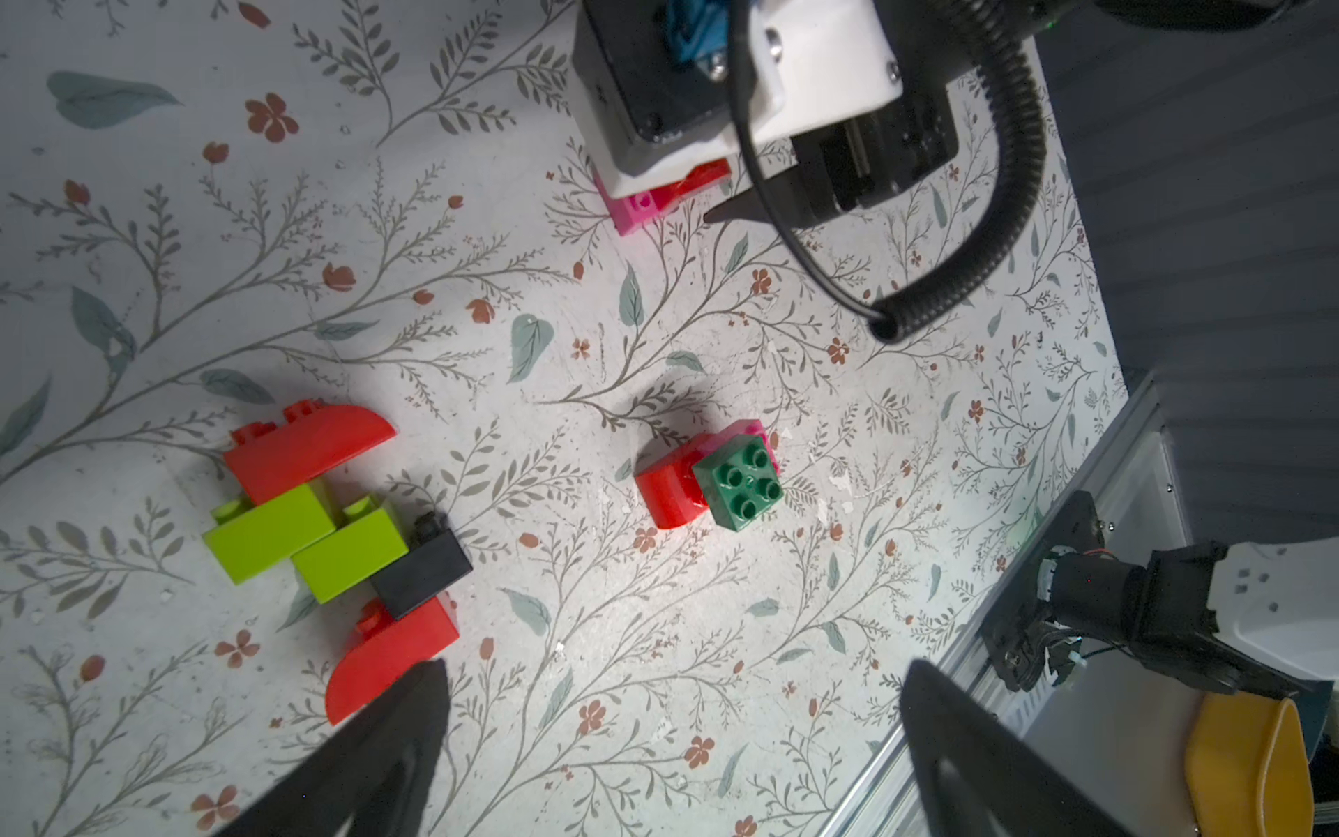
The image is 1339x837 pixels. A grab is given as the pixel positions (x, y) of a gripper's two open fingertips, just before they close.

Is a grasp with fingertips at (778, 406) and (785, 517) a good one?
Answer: No

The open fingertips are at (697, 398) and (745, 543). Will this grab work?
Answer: Yes

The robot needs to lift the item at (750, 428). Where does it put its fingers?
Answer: [[711, 415], [722, 534]]

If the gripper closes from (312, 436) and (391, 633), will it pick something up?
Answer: No

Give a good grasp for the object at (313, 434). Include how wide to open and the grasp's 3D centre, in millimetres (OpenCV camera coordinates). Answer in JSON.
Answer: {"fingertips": [[237, 604], [449, 480]], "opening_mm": 81, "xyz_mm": [-127, 46, 188]}

